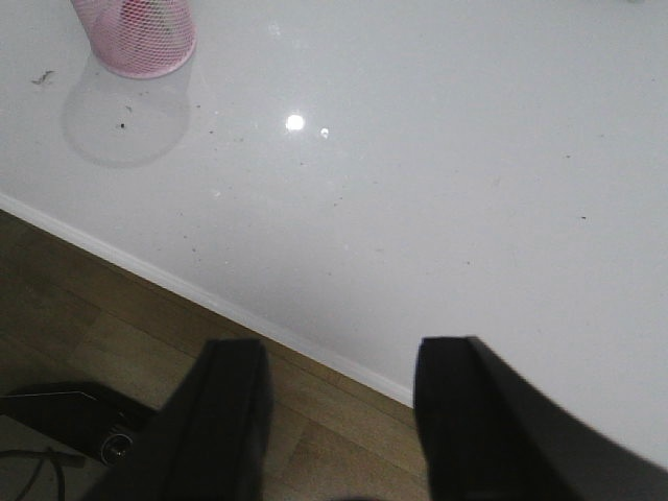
> The spot at pixel (663, 357) is less than 60 cm from camera, true? (yes/no)
Yes.
> Is distance camera to the spot at pixel (329, 286) smaller than 20 cm? (yes/no)
No.
> What's farther from the viewpoint: the spot at pixel (529, 288) or the spot at pixel (301, 416)? Answer in a sentence.
Measured from the camera, the farther of the spot at pixel (529, 288) and the spot at pixel (301, 416) is the spot at pixel (301, 416).
> From the camera, how far is the spot at pixel (624, 82), in cm? Answer in a sentence.
The distance between the lens and the spot at pixel (624, 82) is 44.3 cm.
> Depth of the spot at pixel (308, 58) from the viewer, in cm? Answer in a sentence.
Judging by eye, the spot at pixel (308, 58) is 42.4 cm from the camera.
